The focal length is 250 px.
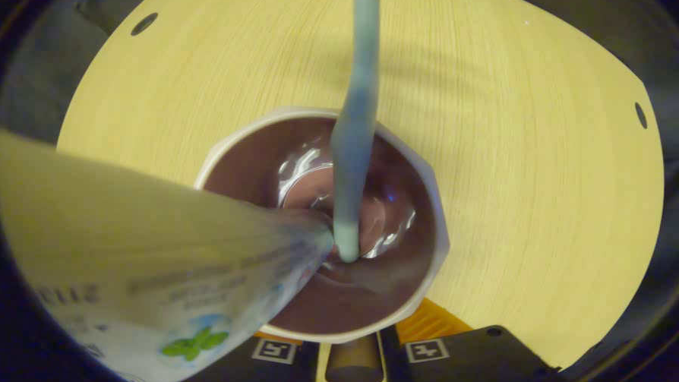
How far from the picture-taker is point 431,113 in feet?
0.545

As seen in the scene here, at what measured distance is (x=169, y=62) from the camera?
17.6 centimetres

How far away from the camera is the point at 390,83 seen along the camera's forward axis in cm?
16.8

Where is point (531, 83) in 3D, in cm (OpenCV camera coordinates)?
(18.8, -11.6, 16.2)

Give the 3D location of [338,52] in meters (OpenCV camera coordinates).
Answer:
(-0.002, -0.127, 0.170)

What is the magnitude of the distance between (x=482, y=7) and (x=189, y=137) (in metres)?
0.346

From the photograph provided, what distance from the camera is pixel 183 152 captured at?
0.170 m

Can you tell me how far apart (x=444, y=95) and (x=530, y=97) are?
9.8cm

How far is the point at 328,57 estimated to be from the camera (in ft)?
0.558

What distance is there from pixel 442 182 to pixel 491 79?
122 mm

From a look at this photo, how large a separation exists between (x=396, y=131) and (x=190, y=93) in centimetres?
18.2

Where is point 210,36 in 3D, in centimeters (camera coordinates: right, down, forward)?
(-13.7, -17.4, 17.5)

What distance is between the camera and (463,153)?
0.163m

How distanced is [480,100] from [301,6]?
20.1 cm

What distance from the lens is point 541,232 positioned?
157mm

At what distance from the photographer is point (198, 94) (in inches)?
6.75

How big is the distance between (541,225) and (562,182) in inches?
2.12

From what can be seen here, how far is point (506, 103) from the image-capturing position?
0.164 meters
